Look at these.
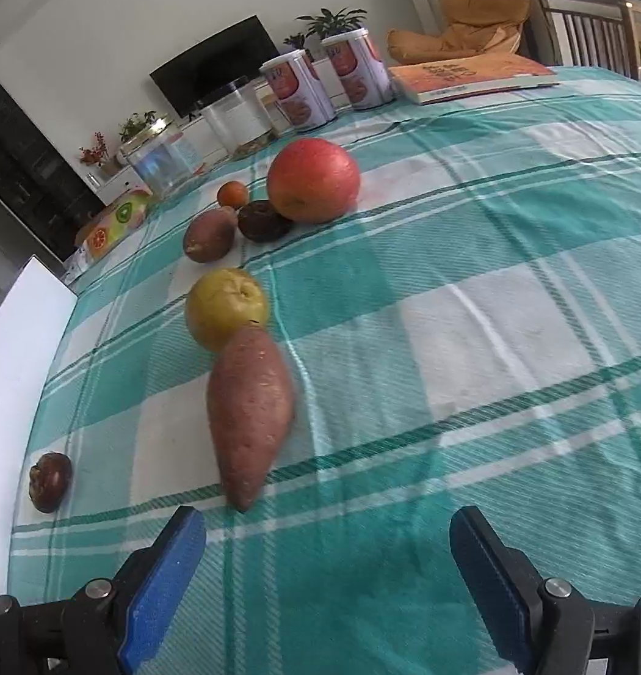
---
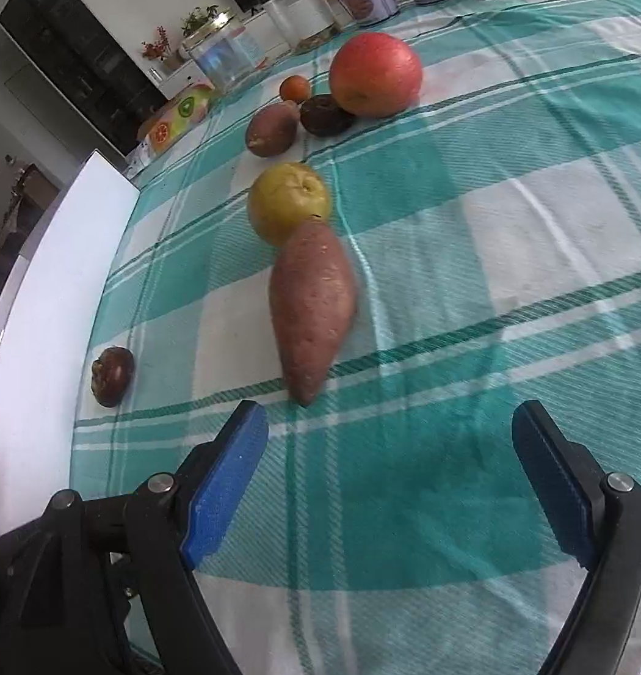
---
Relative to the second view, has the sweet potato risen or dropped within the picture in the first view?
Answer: Dropped
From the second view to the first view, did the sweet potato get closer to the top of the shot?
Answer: No
